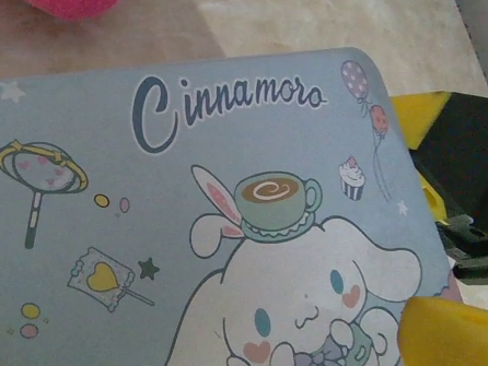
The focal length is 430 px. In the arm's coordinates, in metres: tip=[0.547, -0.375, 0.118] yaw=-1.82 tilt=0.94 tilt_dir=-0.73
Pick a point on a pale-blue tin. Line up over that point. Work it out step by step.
Pale-blue tin: pixel (169, 223)
Spot straight below the gripper: (146, 315)
Offset right in the picture ≈ 0.005 m
Offset up in the picture ≈ 0.024 m
Picture right, in the arm's axes = (cos(yaw), sin(yaw)) = (cos(-1.82), sin(-1.82)) = (-0.247, -0.969)
Picture up, in the arm's axes = (-sin(yaw), cos(yaw)) = (0.969, -0.247)
Move = offset right · picture right + offset up · picture up = 0.005 · (-0.247, -0.969) + 0.024 · (0.969, -0.247) = (0.022, -0.011) m
New position = tip + move = (0.547, -0.375) + (0.022, -0.011) = (0.569, -0.386) m
Distance to move = √(0.022² + (-0.011)²) = 0.025 m
Lined up before the move (within 0.02 m)? 0.025 ≥ 0.02, so no
